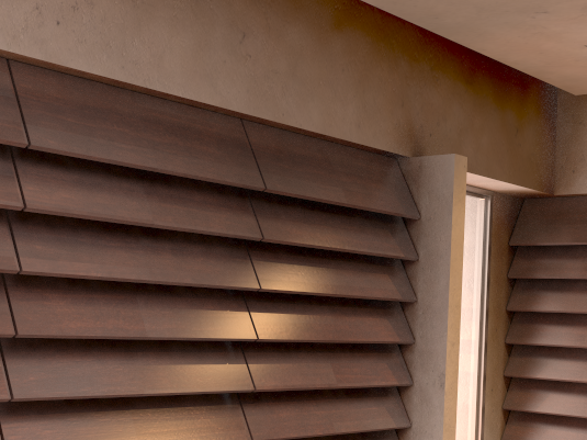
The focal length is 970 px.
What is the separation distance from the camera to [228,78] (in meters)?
3.72

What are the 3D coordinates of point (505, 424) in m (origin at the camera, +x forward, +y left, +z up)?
(5.50, -1.22, -1.18)

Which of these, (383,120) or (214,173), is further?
(383,120)

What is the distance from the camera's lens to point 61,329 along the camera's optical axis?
3092mm

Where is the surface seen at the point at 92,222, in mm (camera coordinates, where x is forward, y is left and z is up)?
(3298, 657, -9)

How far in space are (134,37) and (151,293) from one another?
0.87 meters

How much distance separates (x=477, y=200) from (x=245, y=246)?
6.74 feet

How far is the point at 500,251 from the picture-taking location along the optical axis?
18.1ft

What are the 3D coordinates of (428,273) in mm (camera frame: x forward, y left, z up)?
(4365, -610, -243)

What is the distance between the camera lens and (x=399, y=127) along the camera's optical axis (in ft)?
14.6

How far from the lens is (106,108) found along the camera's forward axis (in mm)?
3361

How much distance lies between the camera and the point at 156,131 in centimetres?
347

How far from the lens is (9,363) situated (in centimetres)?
301

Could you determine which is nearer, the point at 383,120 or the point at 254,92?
the point at 254,92

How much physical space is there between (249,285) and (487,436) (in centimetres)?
233

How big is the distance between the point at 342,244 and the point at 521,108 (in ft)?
5.67

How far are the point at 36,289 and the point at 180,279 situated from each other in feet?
1.67

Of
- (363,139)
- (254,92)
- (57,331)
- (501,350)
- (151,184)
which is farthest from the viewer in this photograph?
(501,350)

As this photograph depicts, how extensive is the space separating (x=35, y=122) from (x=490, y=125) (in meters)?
2.64

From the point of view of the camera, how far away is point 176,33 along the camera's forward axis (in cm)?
354

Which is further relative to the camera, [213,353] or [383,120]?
[383,120]

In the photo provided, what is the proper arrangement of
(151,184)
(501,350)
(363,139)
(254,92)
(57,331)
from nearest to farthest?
(57,331) < (151,184) < (254,92) < (363,139) < (501,350)

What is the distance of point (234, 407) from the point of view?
366cm
